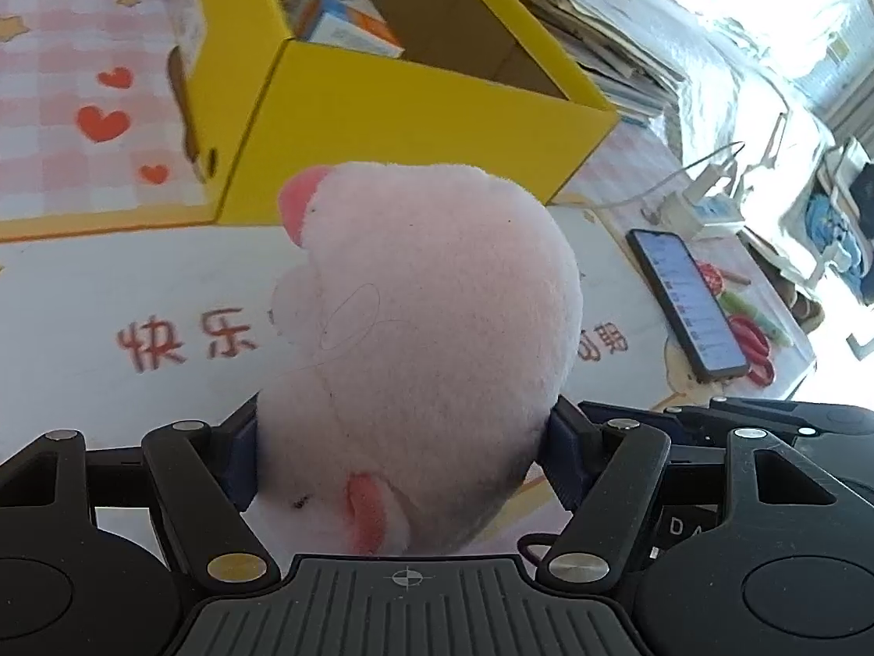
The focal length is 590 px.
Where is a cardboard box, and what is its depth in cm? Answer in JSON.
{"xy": [484, 89], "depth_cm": 28.8}
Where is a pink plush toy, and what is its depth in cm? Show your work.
Pixel: (431, 311)
Opposite edges: (299, 359), (567, 372)
Apparent span = sqrt((567 - 299)**2 + (372 - 359)**2) = 268 px
True span ~ 5.6 cm
Distance = focal length * true span / apparent span = 590 * 5.6 / 268 = 12.3 cm
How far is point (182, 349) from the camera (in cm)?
24.4
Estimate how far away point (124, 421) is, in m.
0.209
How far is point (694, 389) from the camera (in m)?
0.418
